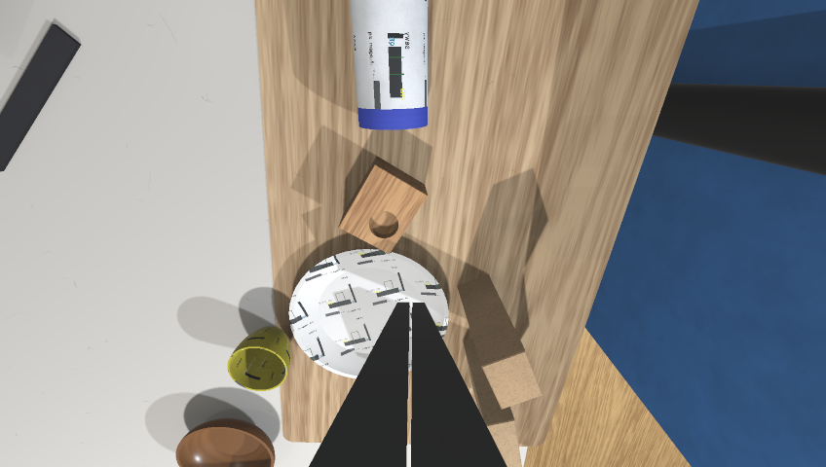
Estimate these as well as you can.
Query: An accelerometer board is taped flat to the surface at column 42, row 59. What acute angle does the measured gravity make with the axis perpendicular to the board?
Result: Roughly 0 deg
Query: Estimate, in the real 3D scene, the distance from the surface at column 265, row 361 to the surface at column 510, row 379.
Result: Roughly 27.7 centimetres
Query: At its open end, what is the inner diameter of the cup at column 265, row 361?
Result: Roughly 5.6 centimetres
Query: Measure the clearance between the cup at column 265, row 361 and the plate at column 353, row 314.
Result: Roughly 0.8 centimetres
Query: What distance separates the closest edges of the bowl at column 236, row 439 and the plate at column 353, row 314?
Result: Roughly 12.1 centimetres
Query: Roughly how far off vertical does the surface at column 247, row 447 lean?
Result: Roughly 90 deg
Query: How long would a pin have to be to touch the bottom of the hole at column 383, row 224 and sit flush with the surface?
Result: Roughly 0.9 centimetres
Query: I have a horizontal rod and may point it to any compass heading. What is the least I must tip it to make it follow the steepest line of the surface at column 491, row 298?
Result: Roughly 90 deg
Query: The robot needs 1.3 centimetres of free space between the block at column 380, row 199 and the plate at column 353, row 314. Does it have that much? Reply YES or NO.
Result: NO
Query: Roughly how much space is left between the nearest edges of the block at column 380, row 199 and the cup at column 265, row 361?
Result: Roughly 15.0 centimetres
